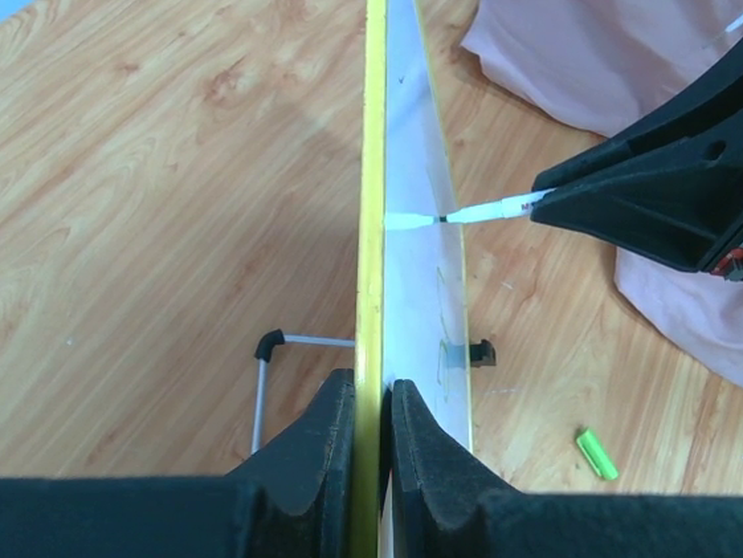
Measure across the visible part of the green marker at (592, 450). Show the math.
Actual size ≈ 4.1 cm
Edges: (581, 433), (612, 479)
Size in pixels = sqrt((612 - 581)^2 + (479 - 433)^2) = 55 px
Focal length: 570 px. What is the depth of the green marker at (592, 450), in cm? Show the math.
Depth = focal length * actual size / size in pixels = 570 * 4.1 / 55 = 42.5 cm
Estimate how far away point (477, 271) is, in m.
0.468
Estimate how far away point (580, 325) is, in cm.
47.9
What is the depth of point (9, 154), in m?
0.388
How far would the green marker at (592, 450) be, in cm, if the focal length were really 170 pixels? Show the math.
Depth = focal length * actual size / size in pixels = 170 * 4.1 / 55 = 12.7 cm
